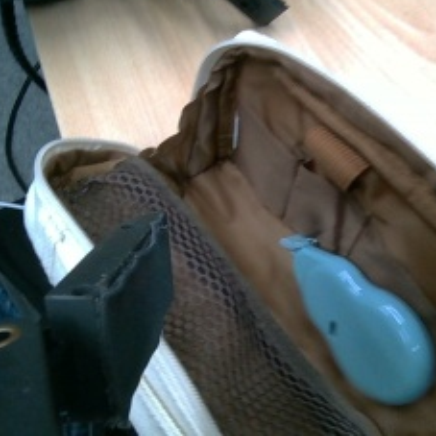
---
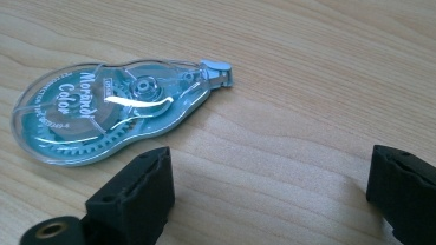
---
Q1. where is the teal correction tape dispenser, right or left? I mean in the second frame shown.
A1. left

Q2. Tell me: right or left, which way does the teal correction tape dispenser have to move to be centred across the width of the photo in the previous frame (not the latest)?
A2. left

